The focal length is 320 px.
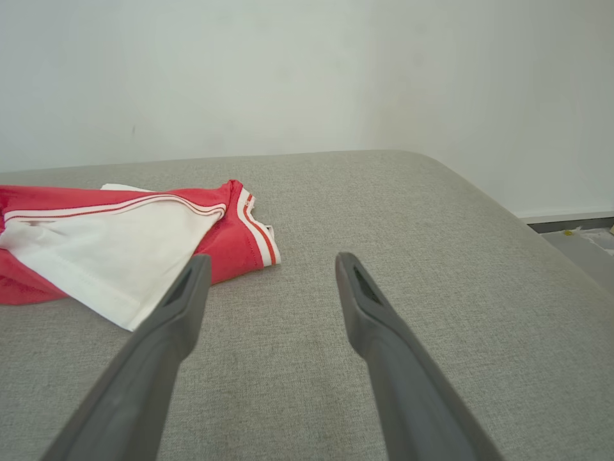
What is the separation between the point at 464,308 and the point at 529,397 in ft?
0.222

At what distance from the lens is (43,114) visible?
54.1 cm

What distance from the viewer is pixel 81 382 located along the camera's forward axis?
6.67 inches

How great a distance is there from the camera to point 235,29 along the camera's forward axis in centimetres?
54.3

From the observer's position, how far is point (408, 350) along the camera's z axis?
73mm

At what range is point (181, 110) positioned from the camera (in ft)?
1.933

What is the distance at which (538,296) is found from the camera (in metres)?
0.259

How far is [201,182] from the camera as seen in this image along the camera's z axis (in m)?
0.369

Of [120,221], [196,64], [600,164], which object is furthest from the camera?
[600,164]

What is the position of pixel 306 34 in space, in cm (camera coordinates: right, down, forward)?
(-0.2, -34.1, 57.0)

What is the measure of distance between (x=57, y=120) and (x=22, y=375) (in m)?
0.560

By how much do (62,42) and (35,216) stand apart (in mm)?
463

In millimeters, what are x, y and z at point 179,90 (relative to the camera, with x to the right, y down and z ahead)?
(-232, -254, 572)

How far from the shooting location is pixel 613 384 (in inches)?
8.01

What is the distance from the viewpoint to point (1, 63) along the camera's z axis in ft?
1.601

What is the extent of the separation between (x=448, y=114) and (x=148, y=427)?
0.773m

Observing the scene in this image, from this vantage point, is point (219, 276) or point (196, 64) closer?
point (219, 276)

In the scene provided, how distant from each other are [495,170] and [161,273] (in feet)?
2.715

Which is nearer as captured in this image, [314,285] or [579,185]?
[314,285]

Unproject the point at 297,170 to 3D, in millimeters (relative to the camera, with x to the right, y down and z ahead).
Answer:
(-14, -78, 419)

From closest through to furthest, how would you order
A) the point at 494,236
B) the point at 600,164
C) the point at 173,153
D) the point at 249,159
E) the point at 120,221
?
1. the point at 120,221
2. the point at 494,236
3. the point at 249,159
4. the point at 173,153
5. the point at 600,164

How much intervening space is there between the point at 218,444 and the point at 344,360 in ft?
0.288

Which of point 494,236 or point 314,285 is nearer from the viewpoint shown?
point 314,285
